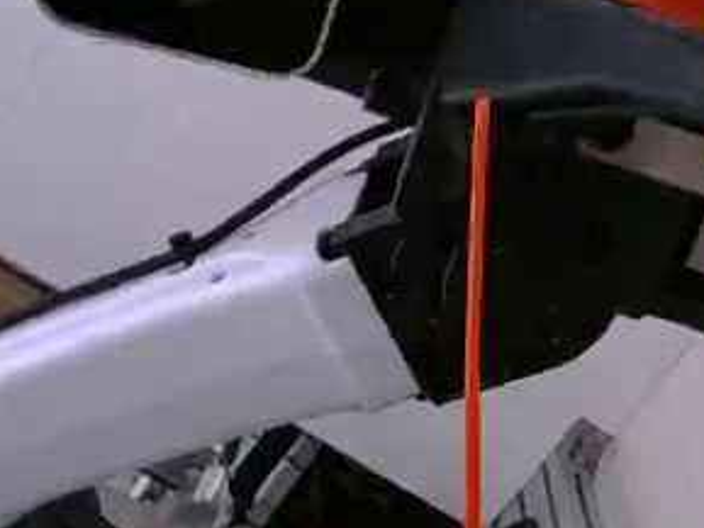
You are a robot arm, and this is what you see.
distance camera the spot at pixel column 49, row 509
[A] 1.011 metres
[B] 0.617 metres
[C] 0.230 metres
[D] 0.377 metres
[D]
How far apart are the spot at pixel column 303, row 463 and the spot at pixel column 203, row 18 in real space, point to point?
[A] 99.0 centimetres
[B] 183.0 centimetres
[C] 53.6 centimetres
[B]
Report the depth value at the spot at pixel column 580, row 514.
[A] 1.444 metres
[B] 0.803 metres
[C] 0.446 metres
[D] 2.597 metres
[B]
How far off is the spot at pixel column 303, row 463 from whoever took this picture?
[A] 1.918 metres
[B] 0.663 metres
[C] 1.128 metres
[A]
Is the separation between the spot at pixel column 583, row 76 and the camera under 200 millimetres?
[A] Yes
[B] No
[A]
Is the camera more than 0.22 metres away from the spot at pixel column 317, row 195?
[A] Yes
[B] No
[A]
